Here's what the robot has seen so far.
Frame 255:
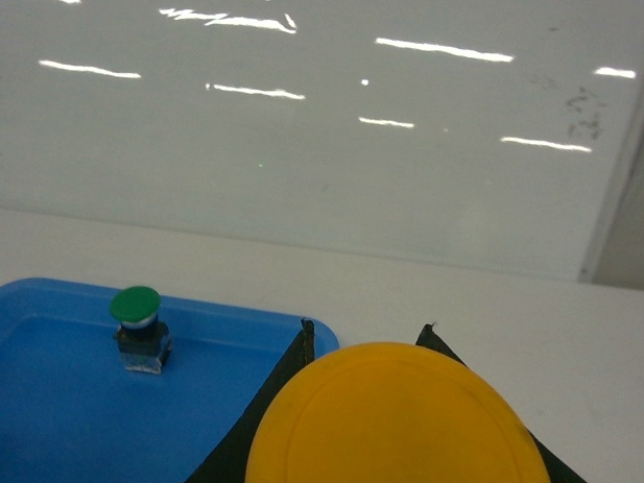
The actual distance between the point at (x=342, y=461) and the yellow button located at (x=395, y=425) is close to 0.010 m.
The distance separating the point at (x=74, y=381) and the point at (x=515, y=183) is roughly 0.522 m.
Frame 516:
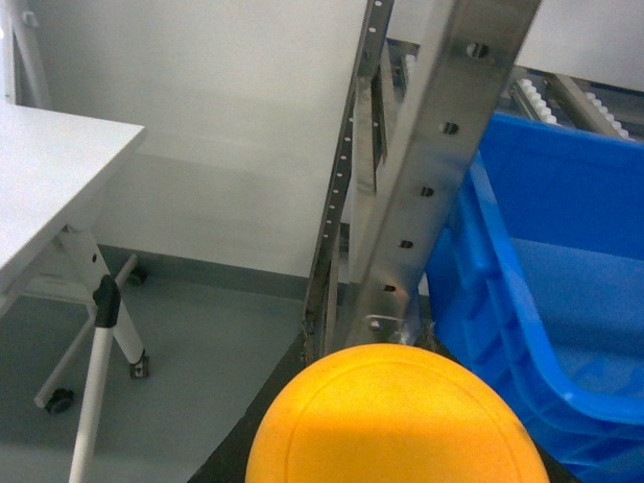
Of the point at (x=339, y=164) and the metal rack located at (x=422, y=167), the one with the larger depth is the point at (x=339, y=164).
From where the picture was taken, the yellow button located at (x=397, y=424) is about 0.068 m away.
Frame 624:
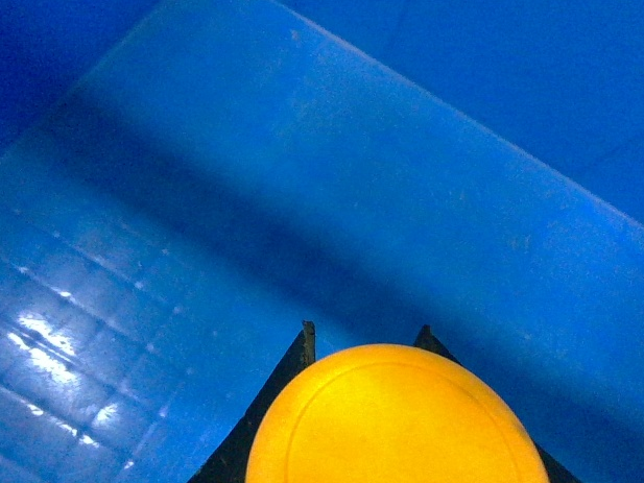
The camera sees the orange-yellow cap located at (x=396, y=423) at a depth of 0.063 m.
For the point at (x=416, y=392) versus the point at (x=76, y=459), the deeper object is the point at (x=76, y=459).
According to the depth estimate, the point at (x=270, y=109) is 0.246 m from the camera.
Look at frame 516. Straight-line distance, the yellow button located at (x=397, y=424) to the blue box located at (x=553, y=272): 0.519 m.
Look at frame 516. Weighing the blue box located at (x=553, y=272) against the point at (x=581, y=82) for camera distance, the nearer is the blue box located at (x=553, y=272).
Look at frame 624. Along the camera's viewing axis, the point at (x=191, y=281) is 0.211 m out.
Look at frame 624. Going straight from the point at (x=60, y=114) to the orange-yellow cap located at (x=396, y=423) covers 0.241 m.
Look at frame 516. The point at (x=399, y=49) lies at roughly 0.943 m from the camera.
